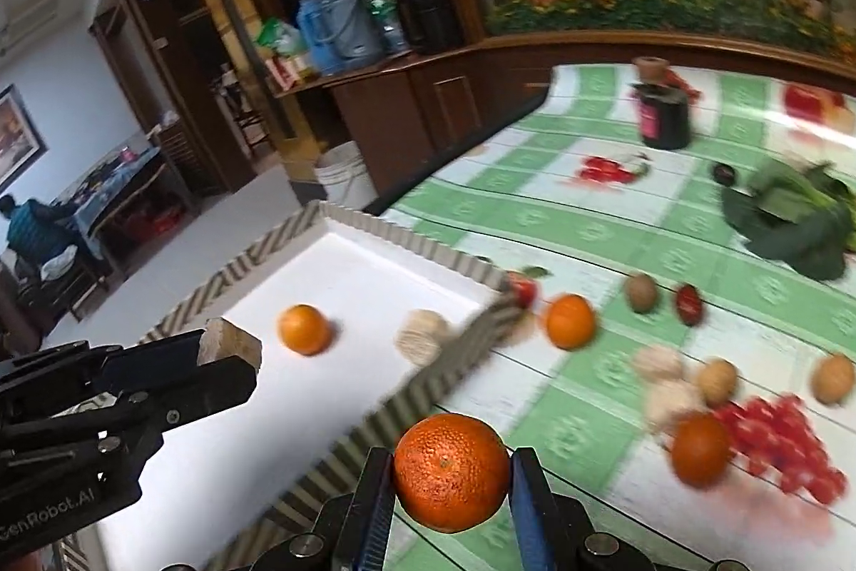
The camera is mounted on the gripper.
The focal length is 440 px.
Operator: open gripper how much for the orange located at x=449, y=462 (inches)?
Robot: 1.2 in
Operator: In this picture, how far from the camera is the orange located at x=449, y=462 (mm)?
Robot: 109 mm
